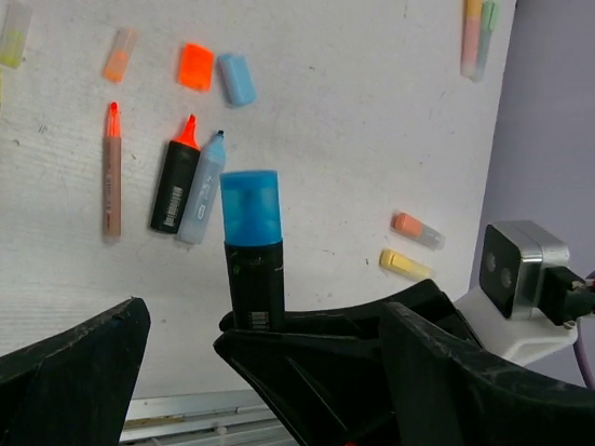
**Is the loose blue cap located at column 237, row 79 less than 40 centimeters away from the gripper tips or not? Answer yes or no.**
yes

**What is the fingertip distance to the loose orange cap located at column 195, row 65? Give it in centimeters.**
The loose orange cap located at column 195, row 65 is 27.7 centimeters away.

